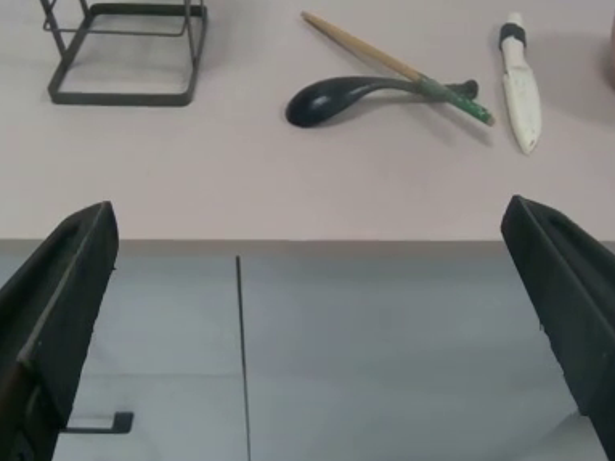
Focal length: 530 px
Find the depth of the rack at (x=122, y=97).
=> Close to 0.394 m.
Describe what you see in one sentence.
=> A pale countertop holds a wire rack, a dark spoon, a wooden stick with a green end and a white-bladed knife, with light grey cabinet fronts below and two dark gripper fingers at the sides.
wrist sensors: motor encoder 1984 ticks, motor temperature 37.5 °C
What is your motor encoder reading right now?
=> 1984 ticks
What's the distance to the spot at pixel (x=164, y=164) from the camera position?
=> The spot at pixel (x=164, y=164) sits about 0.361 m away.
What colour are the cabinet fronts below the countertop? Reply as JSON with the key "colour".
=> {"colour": "light grey"}
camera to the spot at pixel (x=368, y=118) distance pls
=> The depth is 0.418 m.
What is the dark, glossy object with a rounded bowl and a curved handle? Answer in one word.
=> Spoon
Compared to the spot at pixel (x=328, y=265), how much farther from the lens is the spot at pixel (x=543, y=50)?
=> The spot at pixel (x=543, y=50) sits 0.159 m further back.
